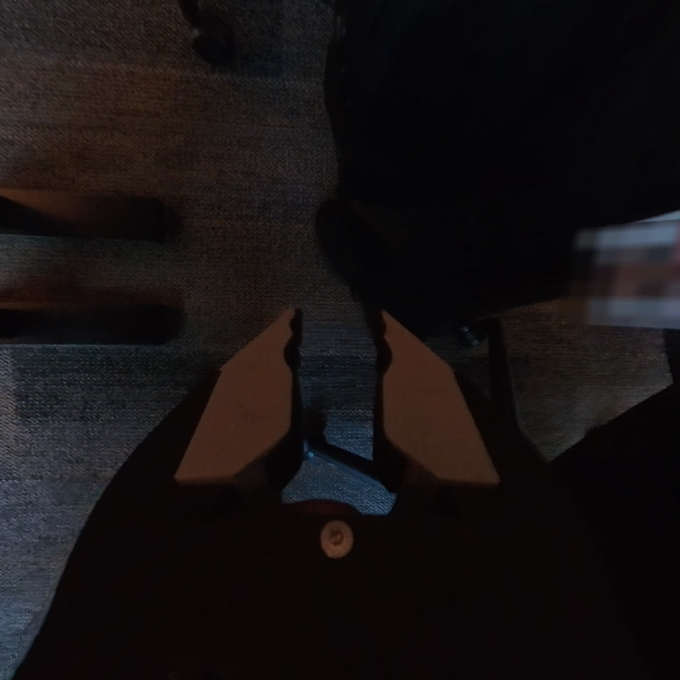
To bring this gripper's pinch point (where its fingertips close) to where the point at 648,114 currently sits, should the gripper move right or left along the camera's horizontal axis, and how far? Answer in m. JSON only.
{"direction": "right", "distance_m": 0.174}

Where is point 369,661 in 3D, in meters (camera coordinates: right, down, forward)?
(0.004, 0.043, 0.038)

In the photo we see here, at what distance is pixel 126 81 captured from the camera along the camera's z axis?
500 millimetres

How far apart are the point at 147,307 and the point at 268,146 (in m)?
0.369

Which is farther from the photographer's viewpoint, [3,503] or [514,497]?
[3,503]

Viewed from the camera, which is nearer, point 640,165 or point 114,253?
point 640,165

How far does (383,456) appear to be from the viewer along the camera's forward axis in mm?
72

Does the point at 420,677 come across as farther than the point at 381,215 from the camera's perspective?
No

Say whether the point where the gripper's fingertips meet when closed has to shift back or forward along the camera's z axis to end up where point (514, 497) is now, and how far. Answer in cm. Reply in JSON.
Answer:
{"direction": "back", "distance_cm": 9.3}

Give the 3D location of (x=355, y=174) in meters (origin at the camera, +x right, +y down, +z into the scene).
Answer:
(0.025, -0.260, 0.449)

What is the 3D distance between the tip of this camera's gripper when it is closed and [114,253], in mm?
575

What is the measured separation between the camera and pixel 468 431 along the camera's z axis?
7.4 centimetres

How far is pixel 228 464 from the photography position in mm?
66

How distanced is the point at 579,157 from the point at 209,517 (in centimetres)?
28.1

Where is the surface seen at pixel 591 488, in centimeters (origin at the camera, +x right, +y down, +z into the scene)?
(14.6, 8.6, 16.5)

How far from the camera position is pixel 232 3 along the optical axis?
1.640 ft

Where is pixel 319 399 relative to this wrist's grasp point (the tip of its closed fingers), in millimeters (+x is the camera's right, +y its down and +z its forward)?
(-42, 137, 431)

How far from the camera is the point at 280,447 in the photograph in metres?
0.070

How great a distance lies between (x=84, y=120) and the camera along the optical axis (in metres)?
0.500

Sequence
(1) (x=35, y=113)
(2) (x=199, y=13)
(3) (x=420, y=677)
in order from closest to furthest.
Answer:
(3) (x=420, y=677) → (2) (x=199, y=13) → (1) (x=35, y=113)

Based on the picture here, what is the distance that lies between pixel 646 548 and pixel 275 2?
32.51 inches

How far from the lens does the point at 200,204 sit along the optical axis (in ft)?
1.734

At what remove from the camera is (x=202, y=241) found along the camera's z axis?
0.535 m

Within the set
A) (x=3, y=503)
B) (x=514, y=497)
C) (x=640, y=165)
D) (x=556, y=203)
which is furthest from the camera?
(x=3, y=503)

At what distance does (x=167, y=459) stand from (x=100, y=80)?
74.6cm

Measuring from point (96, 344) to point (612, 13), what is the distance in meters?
0.714

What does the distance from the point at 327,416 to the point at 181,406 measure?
0.526 m
